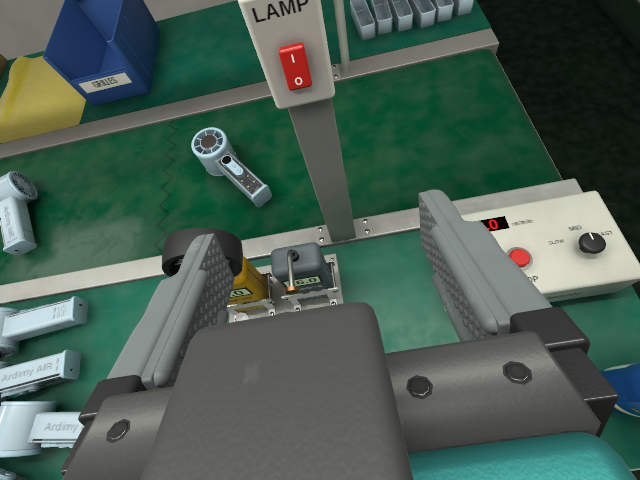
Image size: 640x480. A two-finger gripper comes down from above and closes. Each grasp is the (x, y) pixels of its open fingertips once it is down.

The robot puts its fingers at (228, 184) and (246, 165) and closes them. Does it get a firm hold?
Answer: Yes

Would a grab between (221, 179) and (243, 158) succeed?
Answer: Yes

